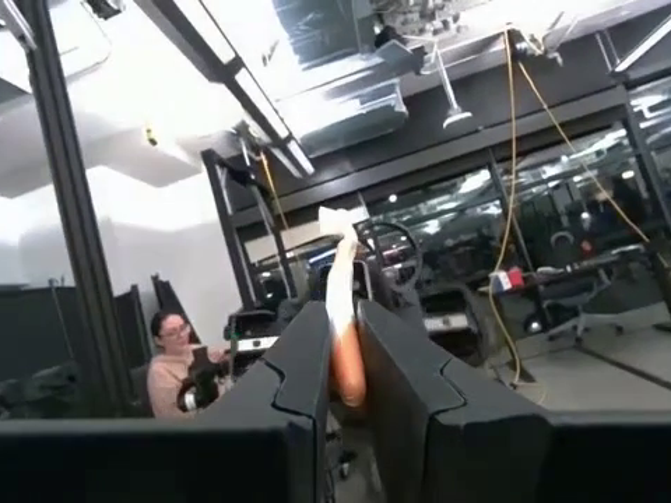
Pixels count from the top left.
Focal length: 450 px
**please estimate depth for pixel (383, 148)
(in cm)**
471.9 centimetres

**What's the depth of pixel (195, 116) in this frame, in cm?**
370.9 centimetres

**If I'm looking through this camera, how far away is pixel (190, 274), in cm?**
413.0 centimetres

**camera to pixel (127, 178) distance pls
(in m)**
4.158 metres

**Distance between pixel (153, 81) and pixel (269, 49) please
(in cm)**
88.3 centimetres

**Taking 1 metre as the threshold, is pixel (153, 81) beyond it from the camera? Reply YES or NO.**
YES

